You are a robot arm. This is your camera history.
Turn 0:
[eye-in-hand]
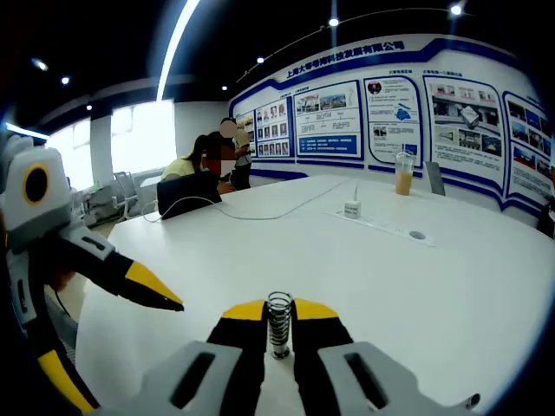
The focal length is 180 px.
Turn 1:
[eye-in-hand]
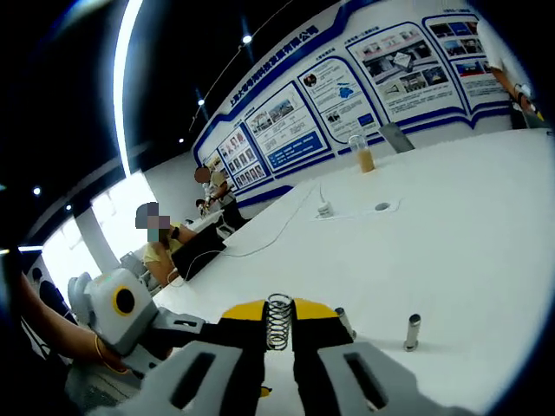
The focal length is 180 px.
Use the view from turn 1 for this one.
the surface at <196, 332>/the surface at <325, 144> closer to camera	The surface at <196, 332>
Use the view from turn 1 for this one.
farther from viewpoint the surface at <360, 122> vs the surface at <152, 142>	The surface at <152, 142>
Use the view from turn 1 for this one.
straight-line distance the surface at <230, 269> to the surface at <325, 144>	2.129 meters
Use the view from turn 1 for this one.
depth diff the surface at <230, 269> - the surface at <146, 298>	0.393 meters
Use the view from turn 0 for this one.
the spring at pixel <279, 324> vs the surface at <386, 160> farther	The surface at <386, 160>
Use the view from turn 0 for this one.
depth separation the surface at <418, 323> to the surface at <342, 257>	0.146 meters
